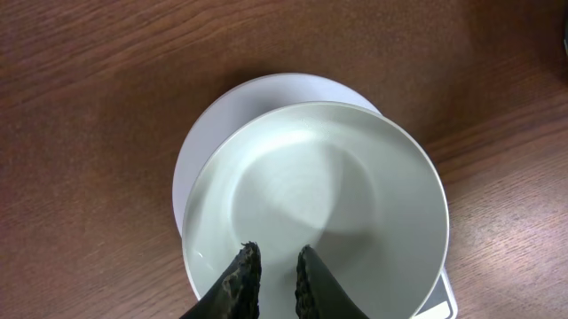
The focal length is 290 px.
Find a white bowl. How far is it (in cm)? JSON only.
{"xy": [320, 178], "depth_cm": 17.2}
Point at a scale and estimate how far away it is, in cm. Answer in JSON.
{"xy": [275, 91], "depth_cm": 16.7}
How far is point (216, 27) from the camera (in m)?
0.199
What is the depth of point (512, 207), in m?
0.228
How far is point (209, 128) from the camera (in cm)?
16.6
